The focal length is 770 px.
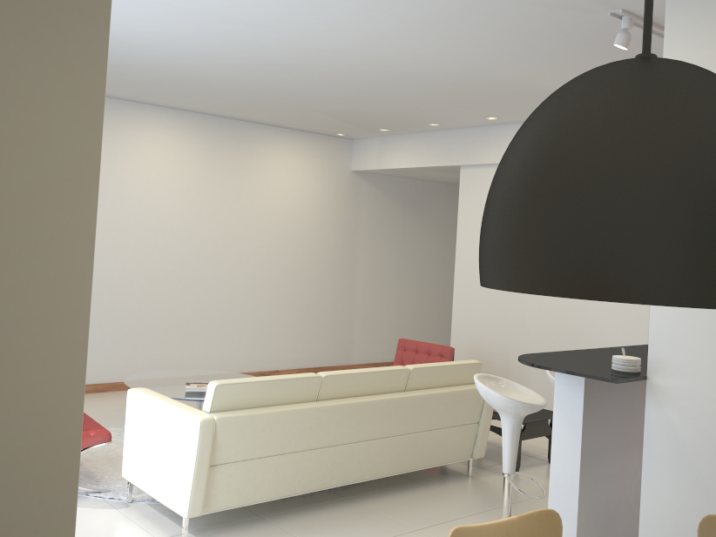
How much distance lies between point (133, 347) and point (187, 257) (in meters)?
1.18

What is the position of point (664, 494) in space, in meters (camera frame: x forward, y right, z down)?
(3.69, 1.45, 1.07)

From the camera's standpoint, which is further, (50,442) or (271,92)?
(271,92)

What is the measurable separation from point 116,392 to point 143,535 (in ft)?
13.6

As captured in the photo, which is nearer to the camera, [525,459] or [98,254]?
[525,459]

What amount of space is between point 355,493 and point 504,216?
14.9ft

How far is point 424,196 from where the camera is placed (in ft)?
37.5

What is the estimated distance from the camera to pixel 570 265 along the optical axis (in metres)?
1.24

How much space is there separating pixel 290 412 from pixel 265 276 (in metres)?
5.05

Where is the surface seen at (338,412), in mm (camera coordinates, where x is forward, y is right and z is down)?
(5031, -126, 928)

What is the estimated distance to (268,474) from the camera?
4.80 m

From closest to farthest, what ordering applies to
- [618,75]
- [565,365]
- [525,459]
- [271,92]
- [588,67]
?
[618,75] → [565,365] → [588,67] → [525,459] → [271,92]

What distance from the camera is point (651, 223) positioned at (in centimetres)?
118

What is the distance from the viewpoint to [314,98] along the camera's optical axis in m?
7.65

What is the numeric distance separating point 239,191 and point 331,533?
5.40 metres

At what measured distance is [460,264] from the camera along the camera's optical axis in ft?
29.7

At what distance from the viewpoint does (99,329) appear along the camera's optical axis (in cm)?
839

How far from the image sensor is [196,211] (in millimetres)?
9029

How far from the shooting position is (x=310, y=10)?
4704 millimetres

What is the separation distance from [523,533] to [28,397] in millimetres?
1644

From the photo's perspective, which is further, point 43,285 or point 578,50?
point 578,50

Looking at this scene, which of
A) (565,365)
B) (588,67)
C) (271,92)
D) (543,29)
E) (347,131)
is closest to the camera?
(565,365)

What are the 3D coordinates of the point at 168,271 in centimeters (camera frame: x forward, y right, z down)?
(886, -216, 3)
